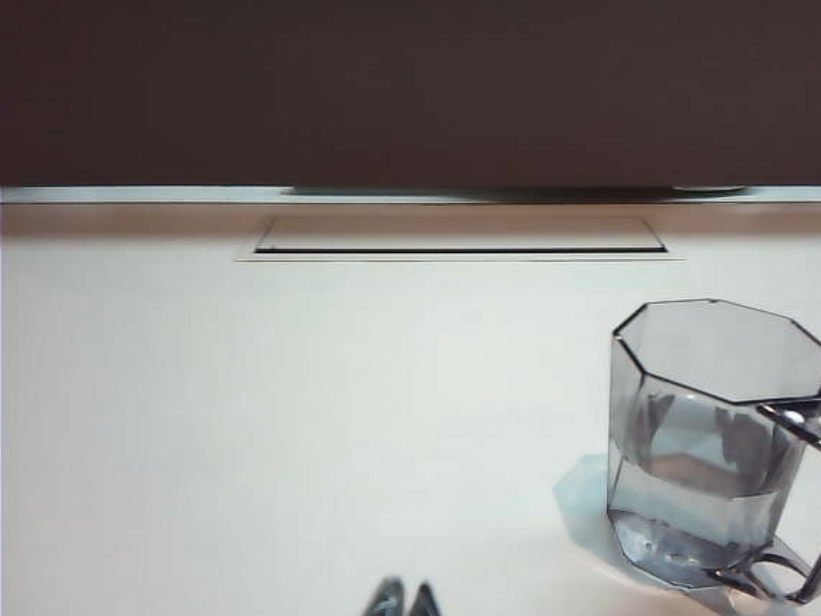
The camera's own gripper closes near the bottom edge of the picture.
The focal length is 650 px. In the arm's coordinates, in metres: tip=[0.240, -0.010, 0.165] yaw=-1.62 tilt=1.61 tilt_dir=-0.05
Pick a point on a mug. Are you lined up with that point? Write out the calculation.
Mug: pixel (708, 464)
Going straight down, the gripper lands: below the image
Offset right in the image: about 0.097 m
Offset up in the image: about 0.135 m
Image right, in the arm's axes = (cos(yaw), sin(yaw)) = (cos(-1.62), sin(-1.62)) = (-0.049, -0.999)
Image up, in the arm's axes = (-sin(yaw), cos(yaw)) = (0.999, -0.049)
Move = offset right * image right + offset up * image up = 0.097 * (-0.049, -0.999) + 0.135 * (0.999, -0.049) = (0.130, -0.104) m
Goal = tip + move = (0.240, -0.010) + (0.130, -0.104) = (0.370, -0.114) m
Length of the move = sqrt(0.130^2 + (-0.104)^2) = 0.166 m
Lined up (within 0.02 m)? 0.166 >= 0.02, so no
